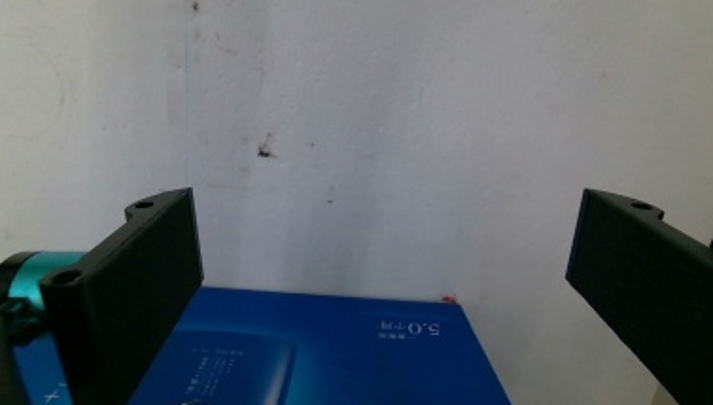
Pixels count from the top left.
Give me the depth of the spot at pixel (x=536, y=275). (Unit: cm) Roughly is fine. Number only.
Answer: 24
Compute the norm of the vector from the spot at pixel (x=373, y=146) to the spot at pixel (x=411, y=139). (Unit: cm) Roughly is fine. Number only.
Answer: 2
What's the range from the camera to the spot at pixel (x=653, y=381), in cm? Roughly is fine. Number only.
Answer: 27
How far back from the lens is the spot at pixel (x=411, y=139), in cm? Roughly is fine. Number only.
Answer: 22
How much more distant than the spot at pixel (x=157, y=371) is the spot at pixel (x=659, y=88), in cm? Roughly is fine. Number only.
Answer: 5
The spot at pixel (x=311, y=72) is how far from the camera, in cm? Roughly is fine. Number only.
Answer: 20
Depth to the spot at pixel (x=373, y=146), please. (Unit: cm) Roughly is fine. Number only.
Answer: 22
